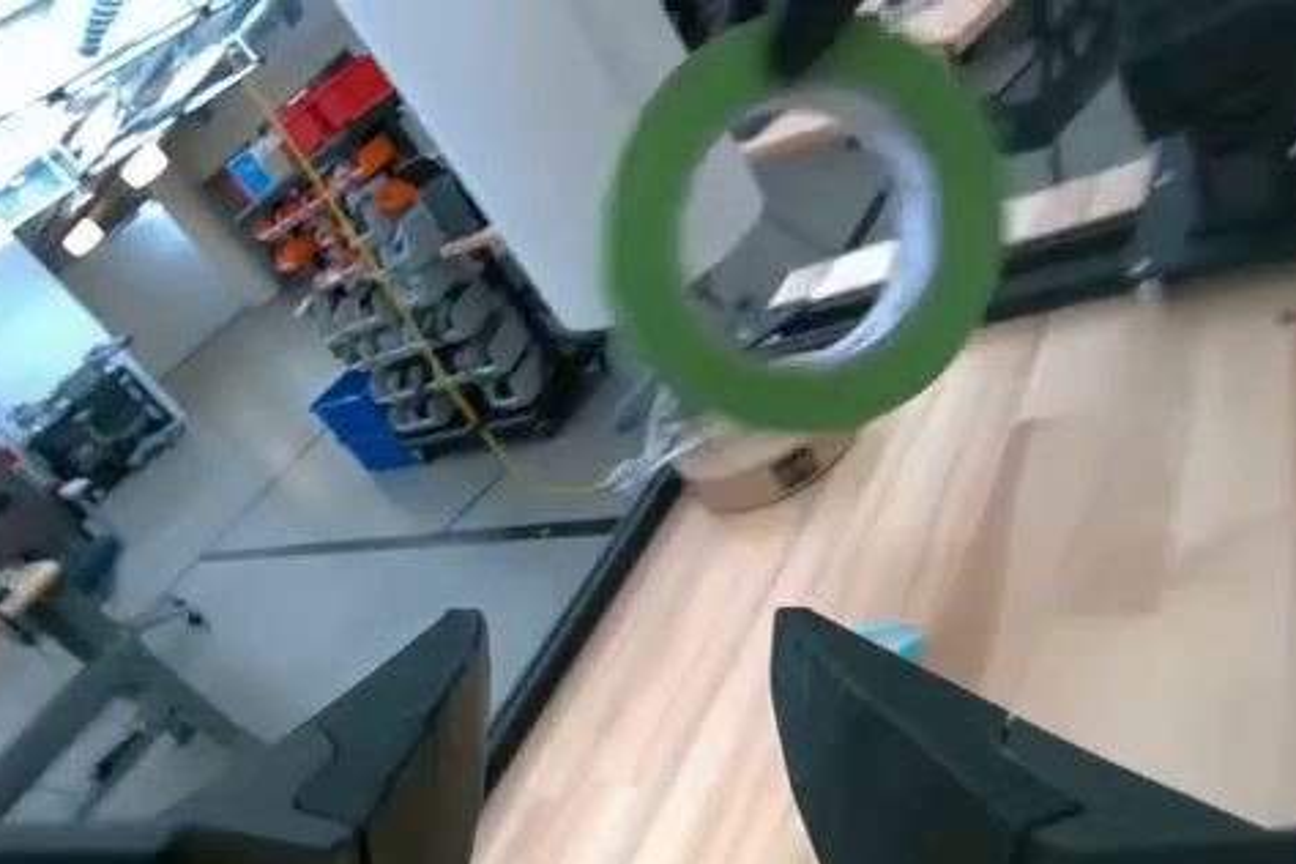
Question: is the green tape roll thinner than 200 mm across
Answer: Yes

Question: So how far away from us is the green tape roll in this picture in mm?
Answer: 265 mm

